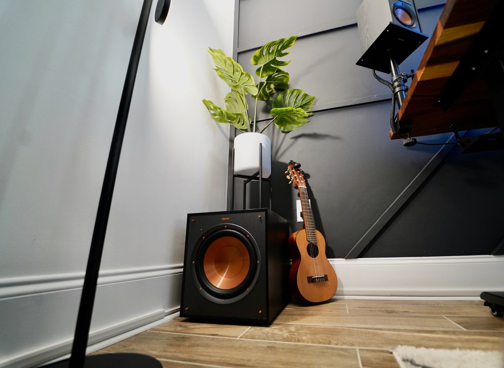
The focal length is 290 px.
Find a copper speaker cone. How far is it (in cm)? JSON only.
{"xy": [226, 262], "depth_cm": 116.0}
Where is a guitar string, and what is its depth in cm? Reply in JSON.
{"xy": [313, 235], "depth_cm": 141.4}
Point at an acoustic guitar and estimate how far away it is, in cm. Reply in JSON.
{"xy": [308, 252], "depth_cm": 137.3}
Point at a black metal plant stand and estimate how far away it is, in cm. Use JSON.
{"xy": [250, 179], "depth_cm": 156.4}
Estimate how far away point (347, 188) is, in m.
1.609
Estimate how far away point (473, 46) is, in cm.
81.4
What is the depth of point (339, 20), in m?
1.846
